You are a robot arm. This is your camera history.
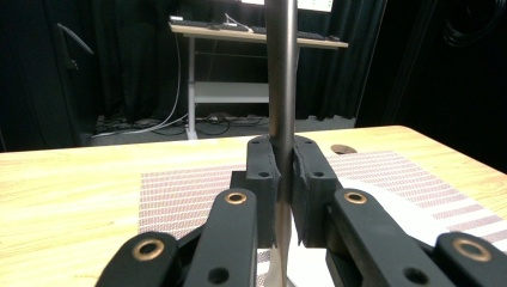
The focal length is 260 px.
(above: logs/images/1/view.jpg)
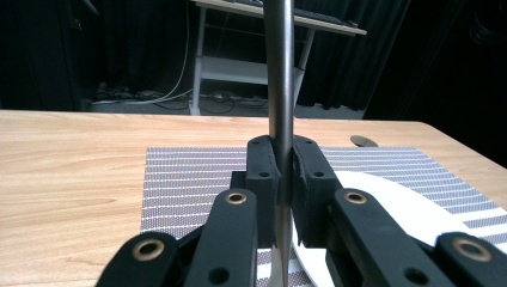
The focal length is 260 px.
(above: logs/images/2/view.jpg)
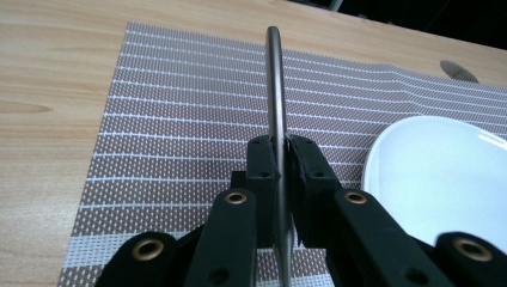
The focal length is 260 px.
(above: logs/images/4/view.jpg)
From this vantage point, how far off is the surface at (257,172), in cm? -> 7.9
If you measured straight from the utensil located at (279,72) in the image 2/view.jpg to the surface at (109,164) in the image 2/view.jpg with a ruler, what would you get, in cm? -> 25.5
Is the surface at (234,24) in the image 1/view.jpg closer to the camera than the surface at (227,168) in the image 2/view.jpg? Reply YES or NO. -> NO
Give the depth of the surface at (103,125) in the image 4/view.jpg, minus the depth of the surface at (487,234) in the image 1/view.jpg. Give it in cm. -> -18.3
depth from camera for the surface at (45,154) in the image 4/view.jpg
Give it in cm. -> 11.5
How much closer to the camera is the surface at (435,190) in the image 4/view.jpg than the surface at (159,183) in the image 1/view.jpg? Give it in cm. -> 17.2
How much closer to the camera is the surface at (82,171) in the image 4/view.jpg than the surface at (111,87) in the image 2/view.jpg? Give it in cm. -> 167.0
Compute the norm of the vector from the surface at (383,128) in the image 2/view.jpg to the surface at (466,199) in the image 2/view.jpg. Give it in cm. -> 20.2
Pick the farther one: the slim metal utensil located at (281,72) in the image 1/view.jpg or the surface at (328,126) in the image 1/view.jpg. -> surface at (328,126) in the image 1/view.jpg
